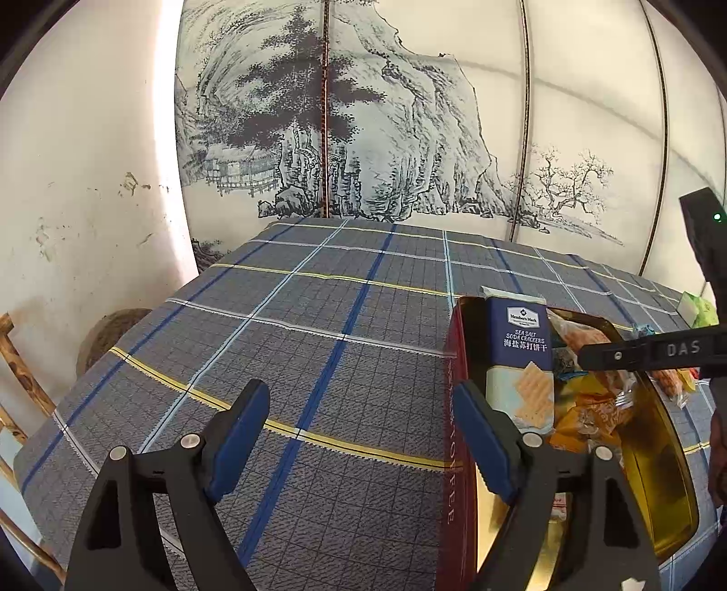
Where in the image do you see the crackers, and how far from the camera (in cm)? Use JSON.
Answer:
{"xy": [518, 355], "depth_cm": 18.0}

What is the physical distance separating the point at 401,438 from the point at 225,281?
1.003 ft

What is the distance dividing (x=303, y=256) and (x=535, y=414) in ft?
1.22

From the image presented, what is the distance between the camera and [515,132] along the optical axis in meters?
0.51

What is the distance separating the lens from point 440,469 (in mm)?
150

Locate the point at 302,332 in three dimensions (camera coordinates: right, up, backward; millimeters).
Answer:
(-57, -22, -264)

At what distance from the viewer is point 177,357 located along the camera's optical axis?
0.730 feet

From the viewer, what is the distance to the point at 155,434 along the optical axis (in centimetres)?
15.1

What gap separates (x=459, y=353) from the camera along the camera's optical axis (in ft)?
0.57

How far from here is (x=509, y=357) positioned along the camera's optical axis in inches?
7.06

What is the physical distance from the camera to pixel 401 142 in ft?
1.89

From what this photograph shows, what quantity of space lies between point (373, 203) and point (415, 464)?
2.080ft

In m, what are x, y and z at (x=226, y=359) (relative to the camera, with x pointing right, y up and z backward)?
(-0.120, -0.045, -0.226)

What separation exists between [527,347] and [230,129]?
2.679 ft

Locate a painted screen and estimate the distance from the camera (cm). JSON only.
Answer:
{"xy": [364, 137], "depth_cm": 57.9}

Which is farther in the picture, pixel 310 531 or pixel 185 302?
pixel 185 302

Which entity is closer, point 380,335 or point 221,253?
point 380,335

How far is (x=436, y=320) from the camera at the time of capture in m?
0.29

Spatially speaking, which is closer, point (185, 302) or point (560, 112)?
point (185, 302)
